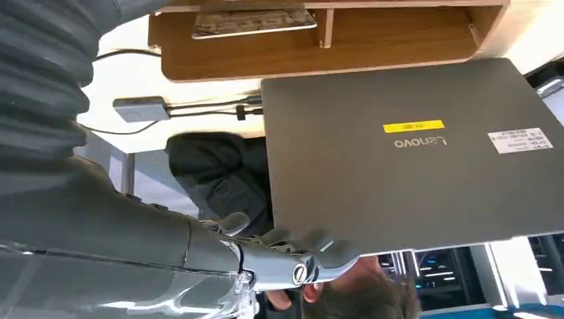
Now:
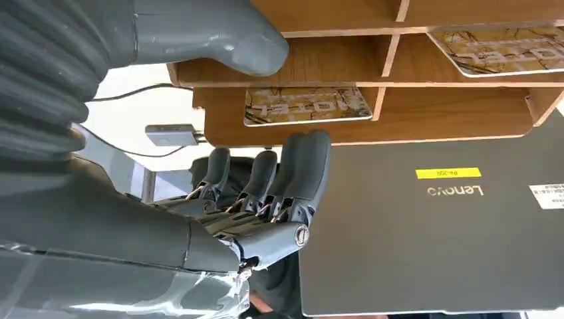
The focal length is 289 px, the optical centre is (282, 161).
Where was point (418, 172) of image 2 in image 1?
[385, 127]
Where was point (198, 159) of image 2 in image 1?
[172, 138]
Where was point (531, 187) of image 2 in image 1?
[489, 134]
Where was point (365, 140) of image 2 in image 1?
[320, 69]
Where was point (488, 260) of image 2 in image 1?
[452, 202]
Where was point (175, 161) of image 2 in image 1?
[147, 138]
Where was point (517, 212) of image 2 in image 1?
[478, 158]
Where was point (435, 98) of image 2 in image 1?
[386, 29]
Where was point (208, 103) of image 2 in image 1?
[164, 39]
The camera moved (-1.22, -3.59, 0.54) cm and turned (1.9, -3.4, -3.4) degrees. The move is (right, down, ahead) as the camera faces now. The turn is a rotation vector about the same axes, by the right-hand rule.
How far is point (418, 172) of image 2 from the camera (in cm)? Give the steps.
In image 1: (385, 127)
Lens distortion: small
Corrected for the turn = (385, 127) rotated by (-1.9, 3.4, 3.4) degrees = (406, 143)
Disparity in y = 143 - 172 = -29 px
Pixels from centre = 143 - 161 = -18 px
Depth = (focal length × move down - pixels from centre × move ahead) / disparity = (289 × (-3.59) - (-18) × 0.54) / (-29) = (-1037.51 - (-9.72)) / (-29) = -1027.79 / (-29) = 35.4 cm
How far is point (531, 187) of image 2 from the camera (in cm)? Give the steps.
In image 1: (489, 134)
Lens distortion: small
Corrected for the turn = (489, 134) rotated by (-1.9, 3.4, 3.4) degrees = (517, 156)
Disparity in y = 156 - 187 = -31 px
Pixels from centre = 156 - 161 = -5 px
Depth = (focal length × move down - pixels from centre × move ahead) / disparity = (289 × (-3.59) - (-5) × 0.54) / (-31) = (-1037.51 - (-2.7)) / (-31) = -1034.81 / (-31) = 33.4 cm
